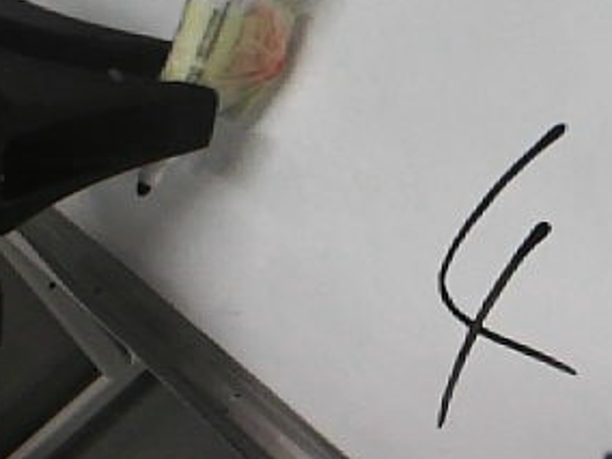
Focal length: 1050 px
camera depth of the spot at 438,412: 301 mm
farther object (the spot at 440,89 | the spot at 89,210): The spot at 89,210
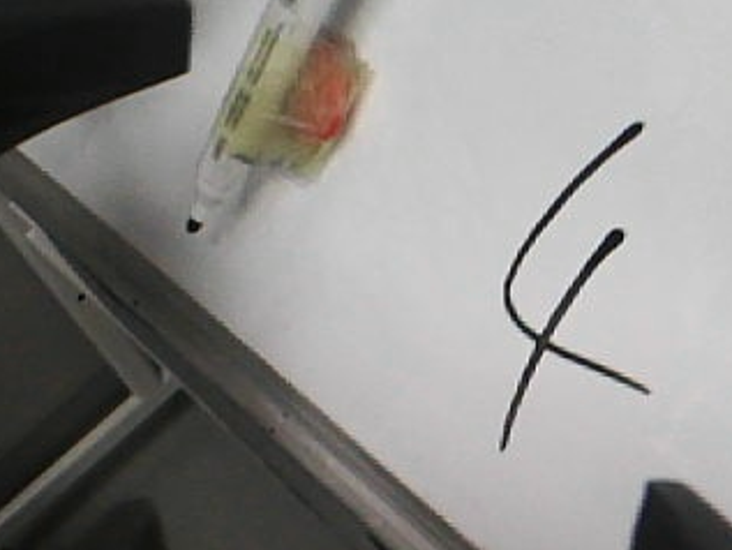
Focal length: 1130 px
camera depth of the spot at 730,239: 252 mm
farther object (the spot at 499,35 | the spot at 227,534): The spot at 227,534
